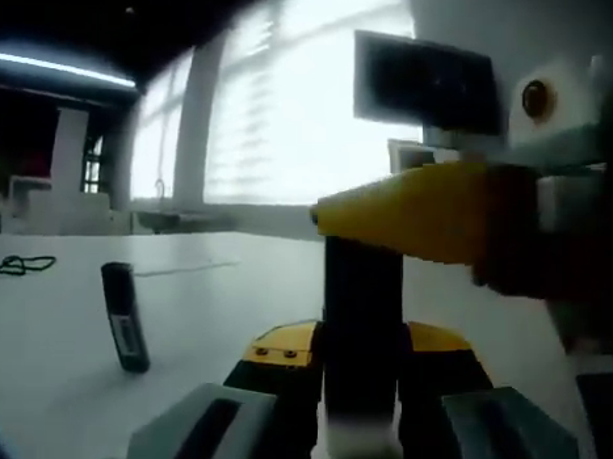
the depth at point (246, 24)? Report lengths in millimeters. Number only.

2063

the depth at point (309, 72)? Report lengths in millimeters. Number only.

1619

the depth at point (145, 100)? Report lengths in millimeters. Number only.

3571

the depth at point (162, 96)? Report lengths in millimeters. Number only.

3123

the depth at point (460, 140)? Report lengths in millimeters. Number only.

1046

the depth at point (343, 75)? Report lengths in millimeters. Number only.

1456

